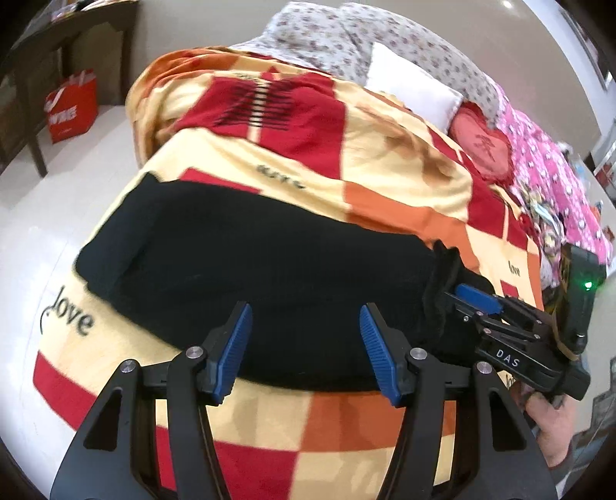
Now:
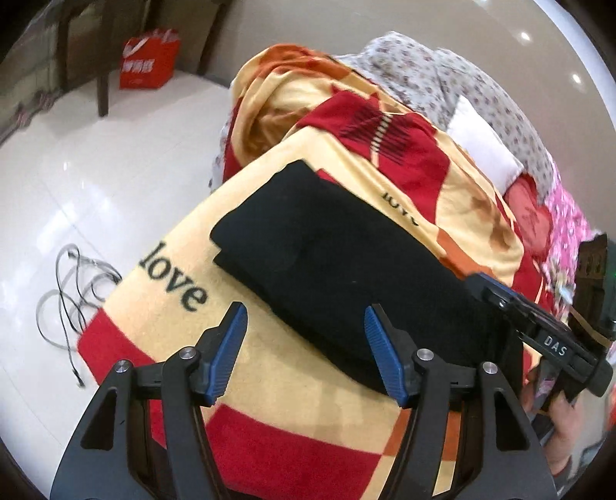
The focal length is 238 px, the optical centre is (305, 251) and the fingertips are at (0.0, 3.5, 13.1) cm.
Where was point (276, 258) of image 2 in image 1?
[110, 278]
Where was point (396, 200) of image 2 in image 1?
[276, 169]
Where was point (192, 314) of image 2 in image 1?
[86, 337]
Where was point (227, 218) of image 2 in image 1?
[84, 252]
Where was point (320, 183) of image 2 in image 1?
[171, 186]
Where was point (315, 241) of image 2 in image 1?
[147, 250]
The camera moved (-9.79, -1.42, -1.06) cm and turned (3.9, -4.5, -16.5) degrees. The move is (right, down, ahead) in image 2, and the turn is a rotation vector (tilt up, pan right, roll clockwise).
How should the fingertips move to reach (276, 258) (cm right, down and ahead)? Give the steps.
Same point in image 1: (110, 278)
Lens distortion: too large to triangulate
Estimated depth ≈ 13.5 cm
Right of the camera = (x - centre x) × depth / focal length = (276 - 305) × 13.5 / 238 = -1.6 cm
Down from the camera = (y - centre y) × depth / focal length = (258 - 251) × 13.5 / 238 = 0.4 cm
From the fingertips = (right, down, depth) - fingertips = (-1.6, 0.4, 13.5) - (0.0, 3.5, 13.1) = (-1.6, -3.1, 0.4) cm
Would closing now pinch that exact spot? no
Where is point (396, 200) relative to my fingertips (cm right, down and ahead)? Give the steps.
Same point in image 1: (276, 169)
Lens distortion: too large to triangulate
Estimated depth ≈ 26.1 cm
Right of the camera ≈ 10.8 cm
Down from the camera ≈ -6.0 cm
From the fingertips = (right, down, depth) - fingertips = (10.8, -6.0, 26.1) - (0.0, 3.5, 13.1) = (10.8, -9.5, 13.0) cm
Would closing now pinch that exact spot? no
